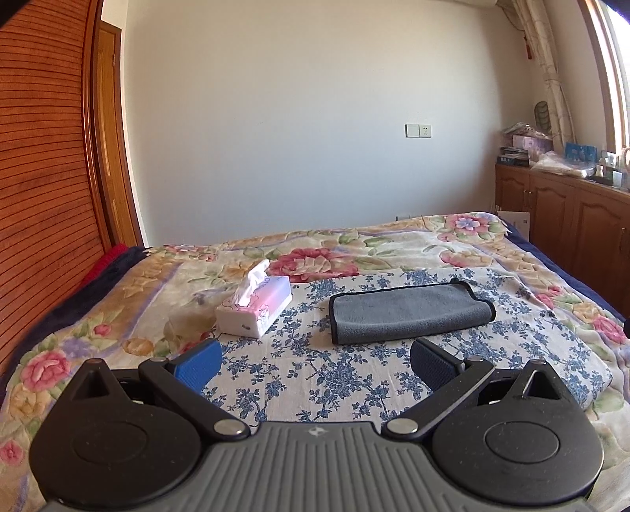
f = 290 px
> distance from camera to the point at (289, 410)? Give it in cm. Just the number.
33.8
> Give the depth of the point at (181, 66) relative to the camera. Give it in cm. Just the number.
137.2
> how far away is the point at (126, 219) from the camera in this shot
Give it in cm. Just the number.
160.6
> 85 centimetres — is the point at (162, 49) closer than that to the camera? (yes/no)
no
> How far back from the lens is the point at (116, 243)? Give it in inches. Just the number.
33.9
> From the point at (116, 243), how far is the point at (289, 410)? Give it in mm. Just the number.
904
